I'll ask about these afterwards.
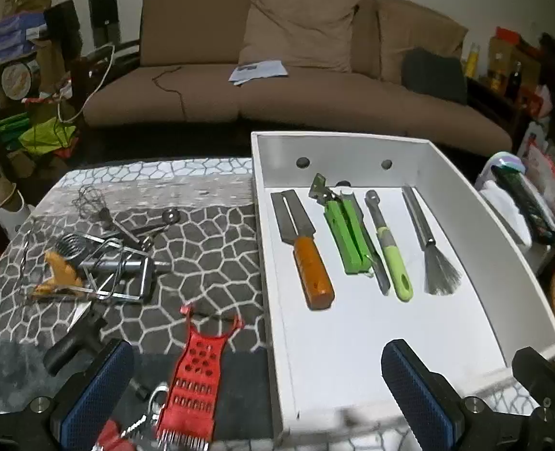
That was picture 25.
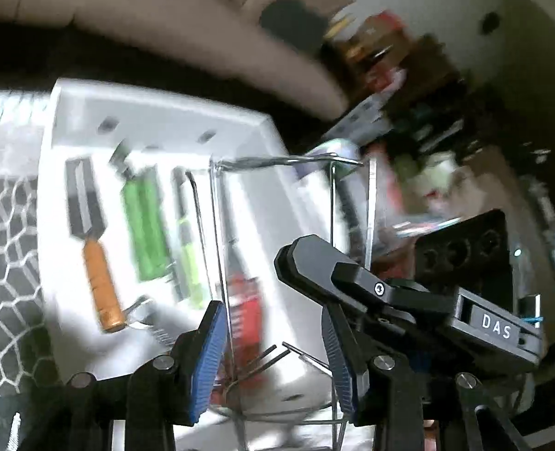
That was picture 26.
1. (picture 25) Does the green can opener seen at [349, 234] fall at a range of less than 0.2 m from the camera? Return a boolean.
false
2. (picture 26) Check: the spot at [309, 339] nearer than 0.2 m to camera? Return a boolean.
false
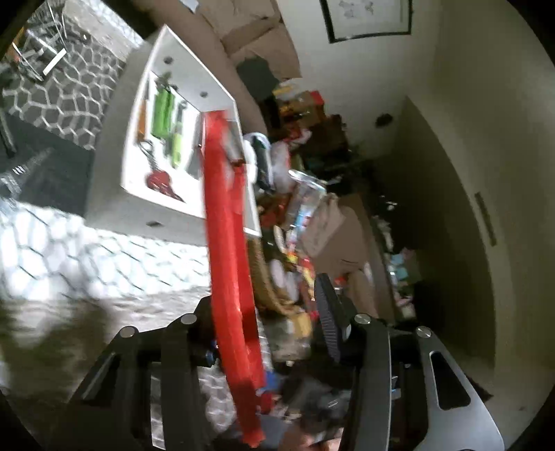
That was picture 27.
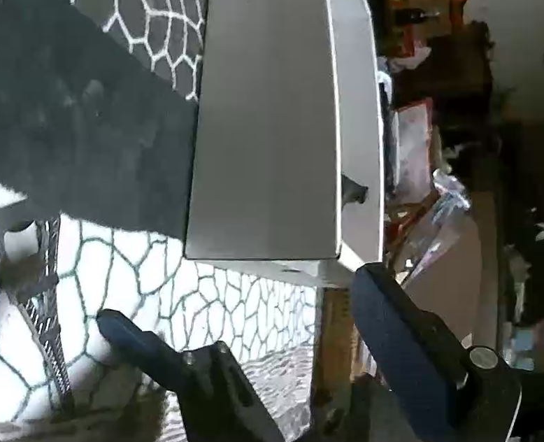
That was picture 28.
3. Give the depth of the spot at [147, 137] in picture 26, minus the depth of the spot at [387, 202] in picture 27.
-1.728 m
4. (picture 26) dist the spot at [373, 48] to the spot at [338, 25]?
0.280 m
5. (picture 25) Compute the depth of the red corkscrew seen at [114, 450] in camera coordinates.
0.181 m
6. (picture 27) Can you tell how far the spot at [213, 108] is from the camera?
0.523 m
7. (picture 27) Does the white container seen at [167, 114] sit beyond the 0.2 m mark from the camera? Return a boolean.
true
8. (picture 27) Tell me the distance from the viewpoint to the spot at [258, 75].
1.324 m
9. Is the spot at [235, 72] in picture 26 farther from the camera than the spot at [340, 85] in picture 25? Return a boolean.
false
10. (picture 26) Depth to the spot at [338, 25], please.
1.545 m
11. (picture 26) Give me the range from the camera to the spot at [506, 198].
1.342 m
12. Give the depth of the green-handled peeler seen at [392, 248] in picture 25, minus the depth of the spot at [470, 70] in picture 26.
-1.843 m
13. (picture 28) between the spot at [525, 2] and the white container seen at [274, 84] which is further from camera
the spot at [525, 2]
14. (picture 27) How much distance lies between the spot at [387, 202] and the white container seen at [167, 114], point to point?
2.232 m
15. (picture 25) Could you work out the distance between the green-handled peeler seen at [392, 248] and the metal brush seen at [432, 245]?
0.070 m
